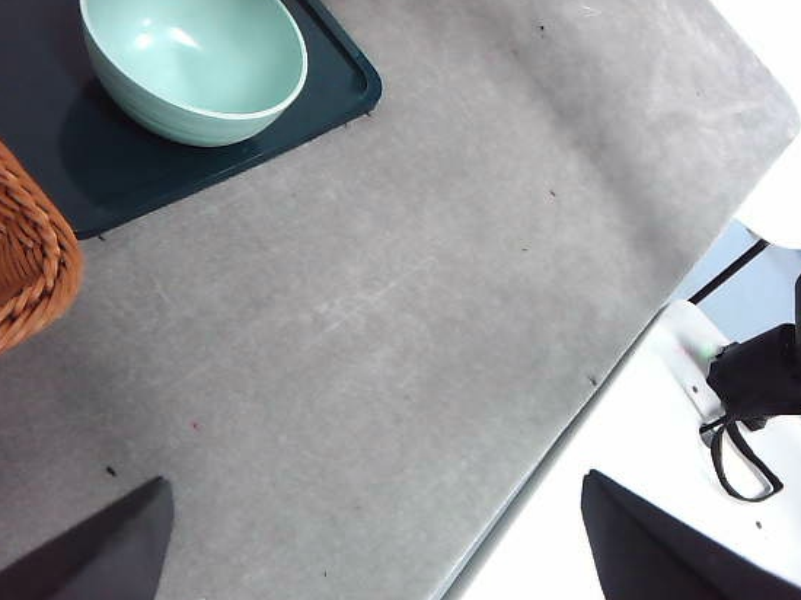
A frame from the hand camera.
1. If the teal bowl at column 201, row 61 were knocked straight sideways toward the closer of the photo's left and right edges, which edge would it head for, right or left?
(A) left
(B) right
A
2. The tray at column 8, row 40 would fall on which page of a book spread, right or left, if the image is printed mirrored?
(A) right
(B) left
A
